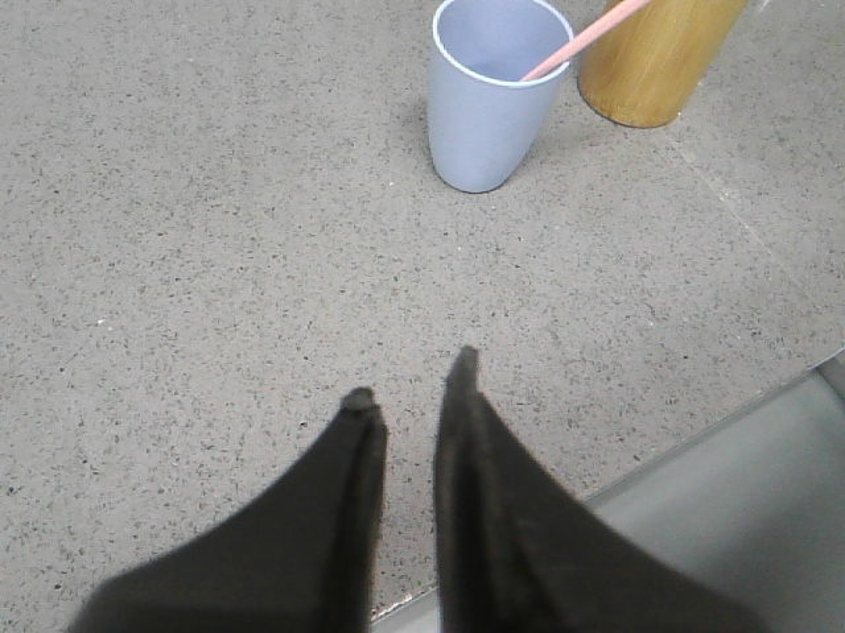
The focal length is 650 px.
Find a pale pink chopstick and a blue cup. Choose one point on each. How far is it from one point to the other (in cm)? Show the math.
Pale pink chopstick: at (578, 42), depth: about 33.1 cm
Blue cup: at (485, 112), depth: about 35.1 cm
Difference across the image: about 5.5 cm
Depth difference = 35.1 - 33.1 = 2.0 cm
Distance = sqrt(difference across the image^2 + depth difference^2) = sqrt(5.5^2 + 2.0^2) = 5.9 cm
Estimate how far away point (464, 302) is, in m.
0.387
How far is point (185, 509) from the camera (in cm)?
31.3
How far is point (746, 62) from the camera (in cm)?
52.8
